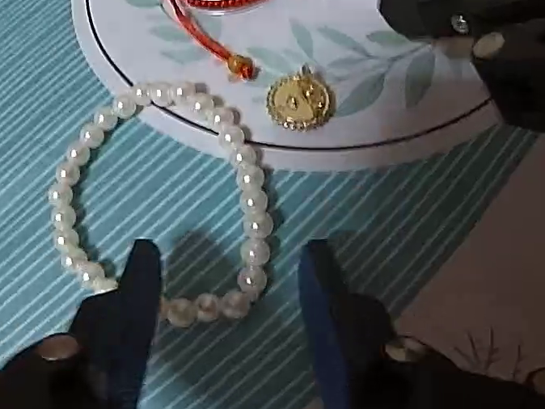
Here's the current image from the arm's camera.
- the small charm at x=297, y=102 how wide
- 2.0 cm
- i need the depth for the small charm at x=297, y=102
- 15.2 cm
